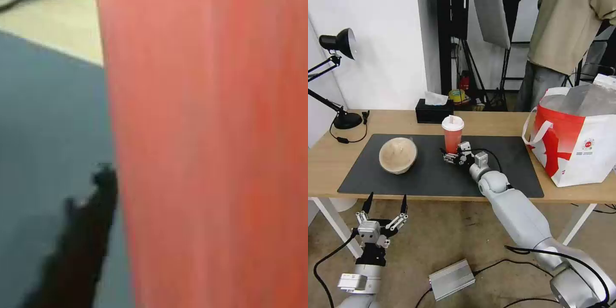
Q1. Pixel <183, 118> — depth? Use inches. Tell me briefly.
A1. Pixel <183, 118> sits about 2.7 in away.

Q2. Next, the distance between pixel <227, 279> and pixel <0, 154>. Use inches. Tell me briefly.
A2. approx 9.7 in

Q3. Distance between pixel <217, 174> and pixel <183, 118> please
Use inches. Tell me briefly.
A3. Estimated: 0.3 in.

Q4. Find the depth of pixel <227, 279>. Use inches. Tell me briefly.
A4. Around 2.9 in.

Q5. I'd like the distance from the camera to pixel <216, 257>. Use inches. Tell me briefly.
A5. Roughly 2.9 in from the viewpoint.

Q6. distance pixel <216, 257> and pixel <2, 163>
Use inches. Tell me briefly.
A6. Somewhere around 9.4 in.

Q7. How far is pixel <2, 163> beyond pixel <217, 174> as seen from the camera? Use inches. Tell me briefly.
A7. Looks like 8.8 in.

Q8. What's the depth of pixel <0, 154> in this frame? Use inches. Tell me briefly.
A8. It's about 11.8 in away.

